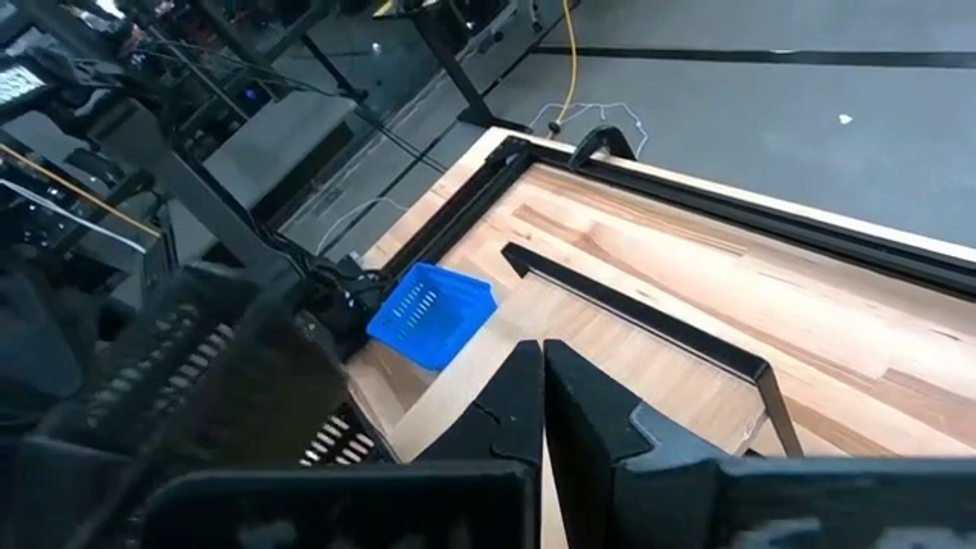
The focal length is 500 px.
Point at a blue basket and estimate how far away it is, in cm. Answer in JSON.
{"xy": [438, 305], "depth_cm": 67.0}
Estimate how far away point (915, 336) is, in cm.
36.1
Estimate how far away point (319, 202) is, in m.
3.685
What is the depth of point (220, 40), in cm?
136.5
